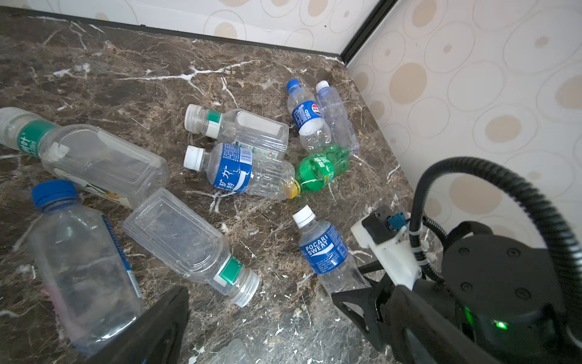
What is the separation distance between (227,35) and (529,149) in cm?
71.6

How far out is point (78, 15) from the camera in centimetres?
34.0

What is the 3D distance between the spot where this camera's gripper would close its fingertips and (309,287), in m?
0.266

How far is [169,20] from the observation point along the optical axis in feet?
1.336

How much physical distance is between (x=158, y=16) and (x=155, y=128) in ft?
0.791

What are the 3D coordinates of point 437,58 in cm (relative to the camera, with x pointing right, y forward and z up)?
(38.6, 52.8, 30.0)

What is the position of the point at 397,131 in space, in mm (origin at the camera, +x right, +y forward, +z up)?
(346, 647, 151)

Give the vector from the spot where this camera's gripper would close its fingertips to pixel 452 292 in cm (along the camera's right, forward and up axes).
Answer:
(12.0, 5.4, -2.4)

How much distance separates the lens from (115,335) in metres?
0.181

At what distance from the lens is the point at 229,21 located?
0.462 meters

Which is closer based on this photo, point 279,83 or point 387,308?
point 387,308

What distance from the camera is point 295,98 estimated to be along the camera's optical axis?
1.394 ft

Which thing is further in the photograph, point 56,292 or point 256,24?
point 256,24

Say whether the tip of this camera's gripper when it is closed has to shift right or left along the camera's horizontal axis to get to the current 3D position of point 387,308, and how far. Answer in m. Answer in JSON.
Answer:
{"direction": "right", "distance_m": 0.050}

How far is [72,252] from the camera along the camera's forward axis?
0.606ft

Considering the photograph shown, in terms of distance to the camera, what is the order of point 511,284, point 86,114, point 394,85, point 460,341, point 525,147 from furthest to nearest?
point 394,85, point 525,147, point 86,114, point 511,284, point 460,341

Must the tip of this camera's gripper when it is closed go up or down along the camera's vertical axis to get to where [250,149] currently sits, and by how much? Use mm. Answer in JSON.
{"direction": "up", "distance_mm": 101}

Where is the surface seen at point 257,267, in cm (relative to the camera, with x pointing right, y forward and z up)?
(-4.7, 30.7, -12.0)

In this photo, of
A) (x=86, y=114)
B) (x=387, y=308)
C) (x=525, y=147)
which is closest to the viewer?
(x=387, y=308)

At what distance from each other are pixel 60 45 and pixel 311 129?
0.399 meters

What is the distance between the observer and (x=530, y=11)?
1.305 ft

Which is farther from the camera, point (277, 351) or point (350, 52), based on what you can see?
point (350, 52)

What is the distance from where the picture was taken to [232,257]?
25.5cm

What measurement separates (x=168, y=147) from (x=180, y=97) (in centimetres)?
9.6

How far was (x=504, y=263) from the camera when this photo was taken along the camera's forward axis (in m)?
0.139

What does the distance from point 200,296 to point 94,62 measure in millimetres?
359

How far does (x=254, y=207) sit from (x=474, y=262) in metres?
0.272
